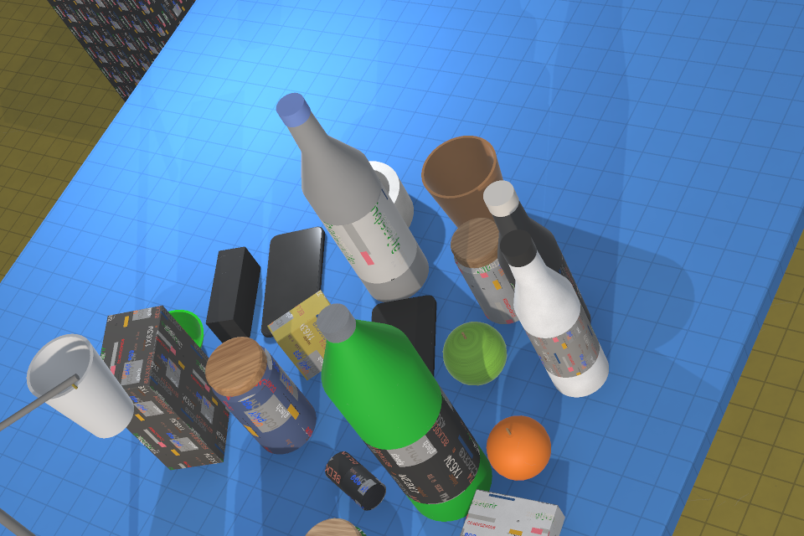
Prompt: Estimate the bottle near (401, 414)'s real width, not how big it looks in the image. Report lengths in meters.
Response: 0.08 m

Prompt: Set the gripper width for the battery: how wide is it? Report lengths in meters.
Response: 0.03 m

Prompt: Next: overall length of the battery. Report lengths in meters.
Response: 0.07 m

Prompt: Estimate the distance that separates the battery near (355, 481) and the box near (302, 335). Report lengths in meters.
Response: 0.18 m

